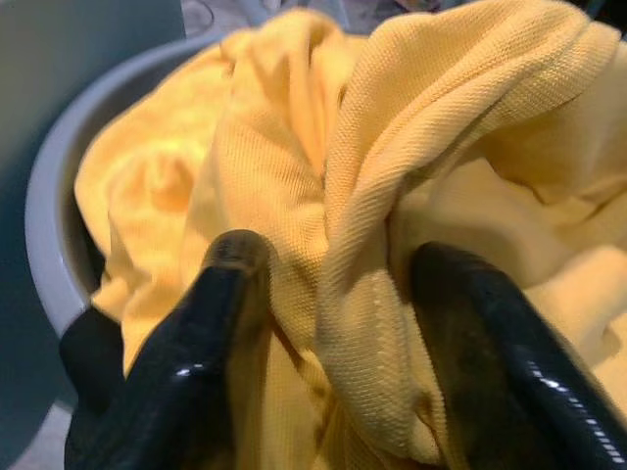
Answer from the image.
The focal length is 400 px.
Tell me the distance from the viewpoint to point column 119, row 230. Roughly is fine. About 6 inches.
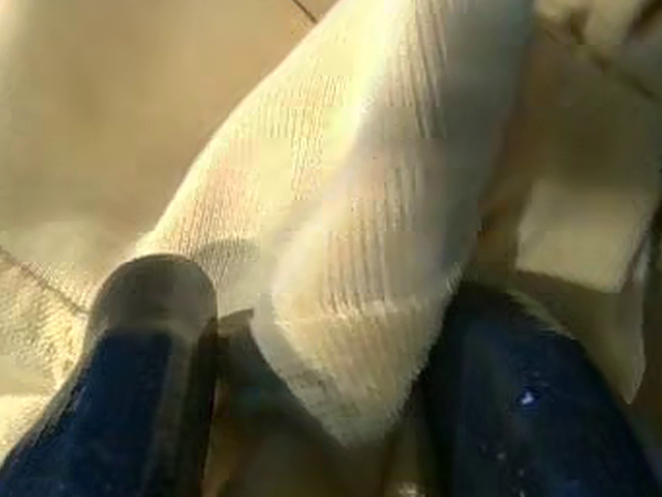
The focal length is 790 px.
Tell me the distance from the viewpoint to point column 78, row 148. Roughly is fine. About 5 inches.
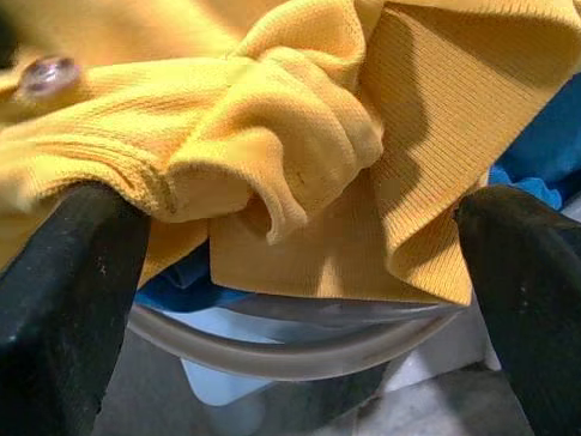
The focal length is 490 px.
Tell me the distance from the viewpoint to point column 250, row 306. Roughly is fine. About 7 inches.
